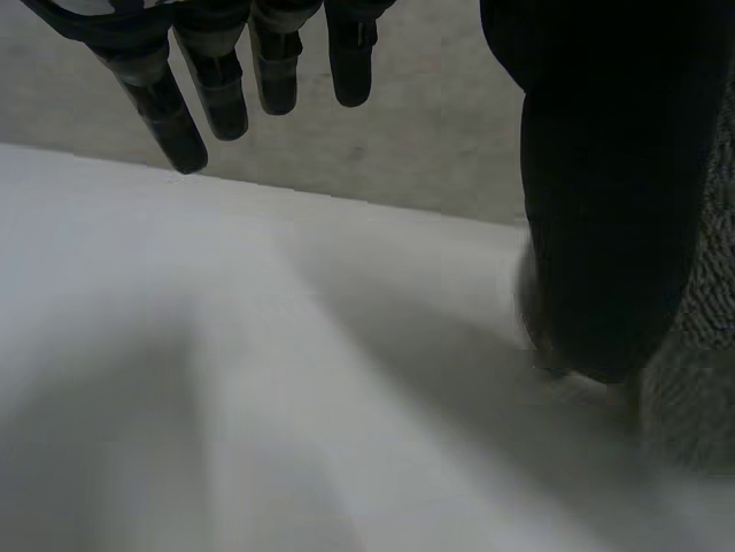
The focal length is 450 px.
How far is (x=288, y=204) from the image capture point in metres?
0.599

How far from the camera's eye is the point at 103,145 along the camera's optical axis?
548mm

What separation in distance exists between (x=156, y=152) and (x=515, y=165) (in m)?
0.604

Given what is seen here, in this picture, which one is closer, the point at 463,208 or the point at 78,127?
the point at 78,127

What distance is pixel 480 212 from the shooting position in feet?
2.788

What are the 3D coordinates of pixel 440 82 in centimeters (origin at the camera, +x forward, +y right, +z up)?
(69.9, 11.2, 30.7)

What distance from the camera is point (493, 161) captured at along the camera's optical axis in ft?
2.656

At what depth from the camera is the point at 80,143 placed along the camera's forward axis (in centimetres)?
53.7

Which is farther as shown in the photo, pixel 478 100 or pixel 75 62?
pixel 478 100

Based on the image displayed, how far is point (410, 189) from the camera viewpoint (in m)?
0.761

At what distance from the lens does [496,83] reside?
29.22 inches

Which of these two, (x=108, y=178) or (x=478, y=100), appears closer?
(x=108, y=178)

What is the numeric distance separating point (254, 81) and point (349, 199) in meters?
0.217

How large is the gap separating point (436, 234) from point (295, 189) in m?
0.227

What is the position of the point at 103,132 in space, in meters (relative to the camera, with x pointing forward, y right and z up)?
(0.542, -0.321, 0.178)

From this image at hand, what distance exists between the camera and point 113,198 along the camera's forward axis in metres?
0.457

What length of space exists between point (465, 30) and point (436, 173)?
0.715 feet

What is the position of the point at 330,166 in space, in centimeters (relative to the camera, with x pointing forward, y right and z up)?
(68.4, -5.8, 17.2)

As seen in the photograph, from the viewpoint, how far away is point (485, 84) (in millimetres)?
734

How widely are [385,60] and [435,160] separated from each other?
0.601ft

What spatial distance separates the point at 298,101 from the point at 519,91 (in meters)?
0.392
